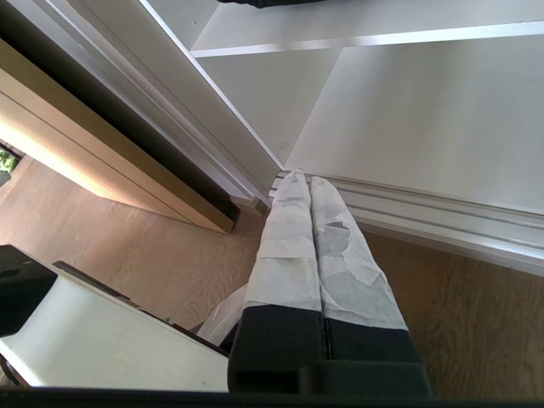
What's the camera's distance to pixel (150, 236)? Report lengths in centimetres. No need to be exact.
Roughly 134 cm.
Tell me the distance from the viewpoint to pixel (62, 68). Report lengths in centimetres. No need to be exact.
76 cm.
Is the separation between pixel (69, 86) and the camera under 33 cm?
nope
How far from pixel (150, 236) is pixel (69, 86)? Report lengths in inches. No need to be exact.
26 in or so.
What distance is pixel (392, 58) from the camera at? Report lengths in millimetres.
The camera is 1069 mm from pixel (392, 58).
